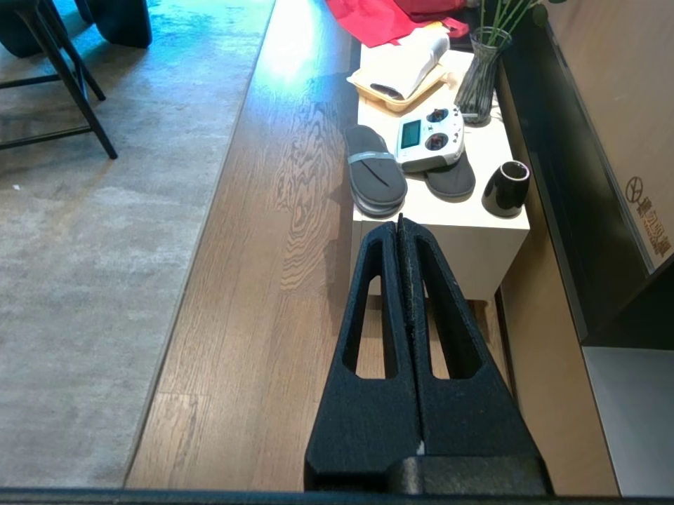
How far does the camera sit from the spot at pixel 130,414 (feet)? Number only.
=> 3.6
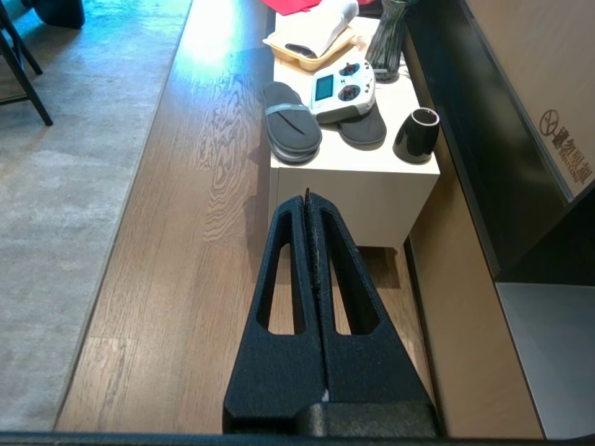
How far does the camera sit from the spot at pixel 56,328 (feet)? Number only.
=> 3.3
